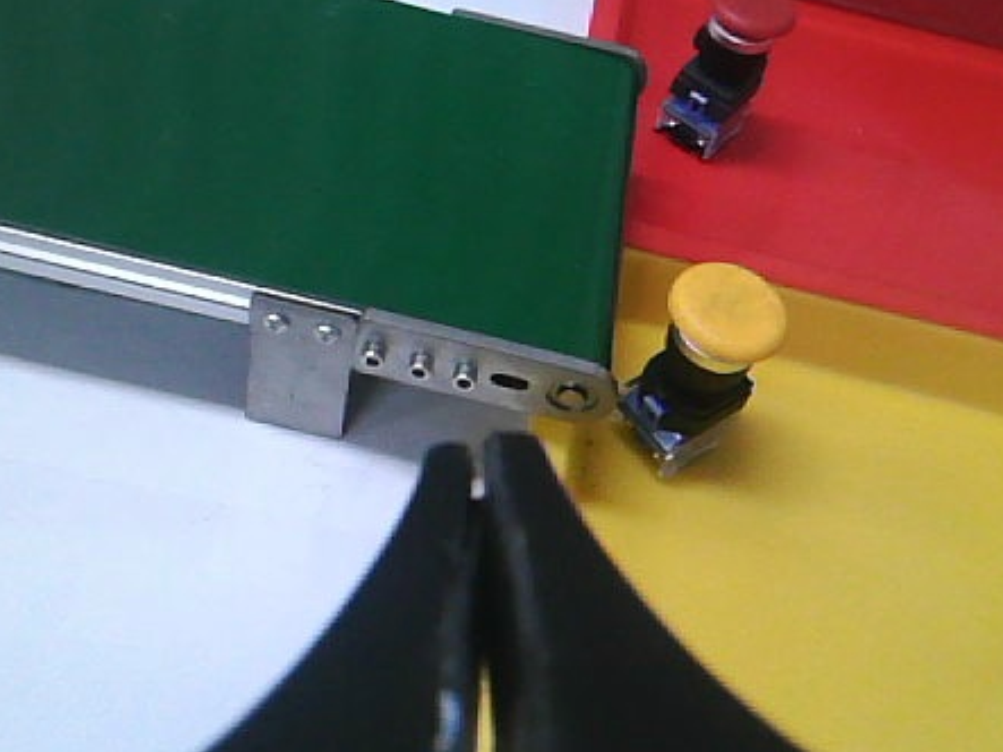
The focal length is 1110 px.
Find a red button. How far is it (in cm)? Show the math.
Location: (752, 10)
Endpoints: (714, 9), (793, 9)
Apparent size = 793 - 714 = 79 px
Actual size: about 3.4 cm
Depth = focal length * actual size / apparent size = 1110 * 3.4 / 79 = 47.8 cm
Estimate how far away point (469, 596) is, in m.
0.085
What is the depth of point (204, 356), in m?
0.396
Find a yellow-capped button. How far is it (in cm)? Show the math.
Location: (727, 315)
Endpoints: (671, 317), (784, 317)
Apparent size = 784 - 671 = 113 px
Actual size: about 3.6 cm
Depth = focal length * actual size / apparent size = 1110 * 3.6 / 113 = 35.4 cm
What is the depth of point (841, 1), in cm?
59.7
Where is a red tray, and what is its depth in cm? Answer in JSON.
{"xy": [970, 148], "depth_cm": 54.2}
